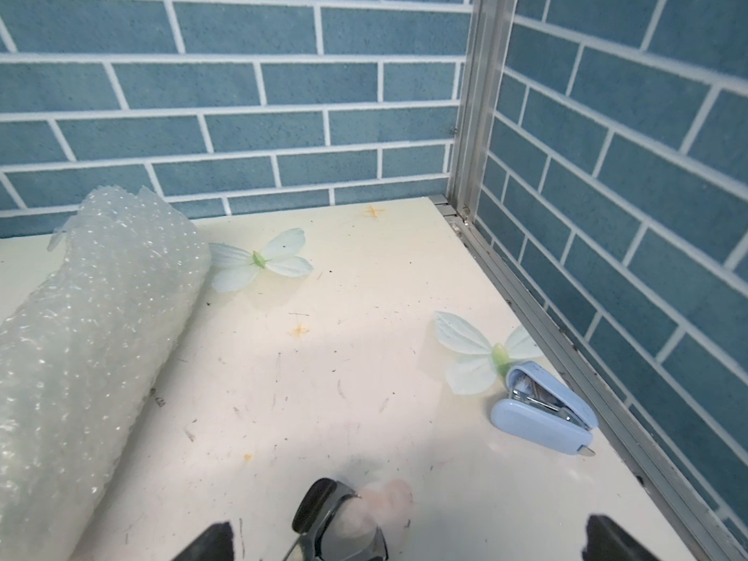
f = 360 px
fingertips to the bubble wrap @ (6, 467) under 400mm? Yes or no?
Answer: Yes.
